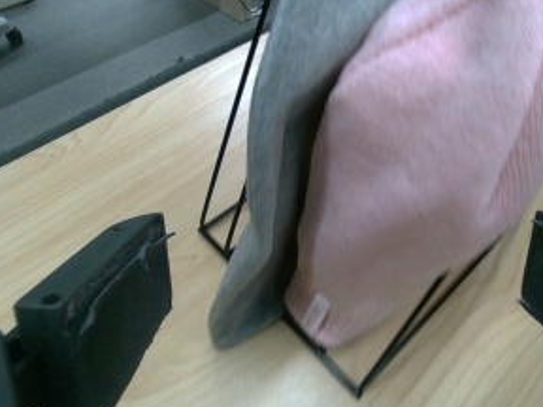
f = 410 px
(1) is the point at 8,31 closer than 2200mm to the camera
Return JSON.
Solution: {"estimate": true}
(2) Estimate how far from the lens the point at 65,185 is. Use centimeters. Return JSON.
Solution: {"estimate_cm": 34.6}
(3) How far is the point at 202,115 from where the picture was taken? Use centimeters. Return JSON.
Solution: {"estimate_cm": 39.2}
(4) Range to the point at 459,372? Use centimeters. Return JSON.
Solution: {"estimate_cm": 23.6}
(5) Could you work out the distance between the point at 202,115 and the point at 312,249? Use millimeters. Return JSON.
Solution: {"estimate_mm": 241}
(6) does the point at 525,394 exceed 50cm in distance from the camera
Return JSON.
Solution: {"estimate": false}
